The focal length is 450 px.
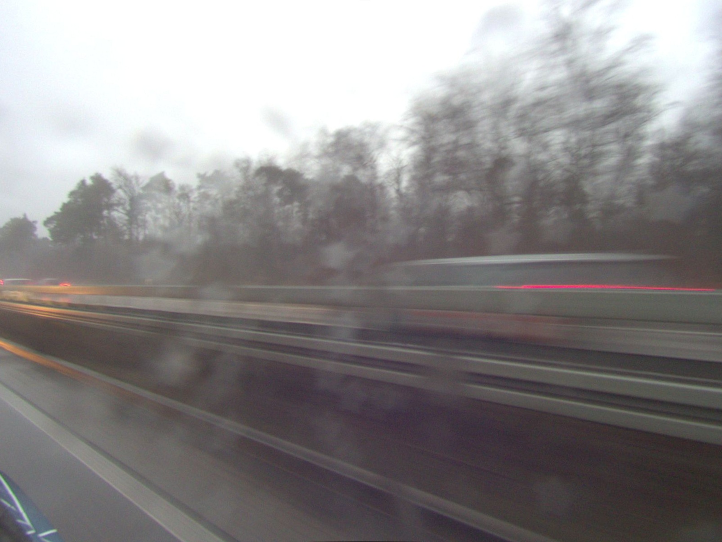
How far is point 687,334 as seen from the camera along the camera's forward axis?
8.73 feet

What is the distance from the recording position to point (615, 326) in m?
3.03

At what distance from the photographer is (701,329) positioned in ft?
8.56

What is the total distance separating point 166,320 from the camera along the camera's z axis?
8.39m

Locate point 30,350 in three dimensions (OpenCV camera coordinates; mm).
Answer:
(-6713, 1563, 9259)

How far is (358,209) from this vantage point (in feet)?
150

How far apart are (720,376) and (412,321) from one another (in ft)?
7.23

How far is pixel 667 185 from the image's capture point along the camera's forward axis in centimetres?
2359

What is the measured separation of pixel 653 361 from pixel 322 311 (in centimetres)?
293

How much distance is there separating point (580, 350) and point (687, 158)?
27099 millimetres

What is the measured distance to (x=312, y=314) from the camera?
4.83 m

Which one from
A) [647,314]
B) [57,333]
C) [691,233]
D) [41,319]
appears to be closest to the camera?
[647,314]

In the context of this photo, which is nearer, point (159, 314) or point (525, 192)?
point (159, 314)

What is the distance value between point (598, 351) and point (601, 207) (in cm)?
2594

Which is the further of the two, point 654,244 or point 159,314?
point 159,314

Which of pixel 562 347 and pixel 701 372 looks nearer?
pixel 701 372

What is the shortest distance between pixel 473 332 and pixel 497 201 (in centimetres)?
2950

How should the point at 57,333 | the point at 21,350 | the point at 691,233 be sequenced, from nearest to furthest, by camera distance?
1. the point at 691,233
2. the point at 21,350
3. the point at 57,333

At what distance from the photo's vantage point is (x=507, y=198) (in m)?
28.0

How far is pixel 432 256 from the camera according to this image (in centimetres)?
386

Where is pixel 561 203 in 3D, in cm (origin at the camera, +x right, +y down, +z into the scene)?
(1160, -381, 2583)

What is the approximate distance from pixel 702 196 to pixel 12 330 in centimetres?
3106

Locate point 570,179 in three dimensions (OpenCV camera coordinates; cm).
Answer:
(1400, -591, 2989)
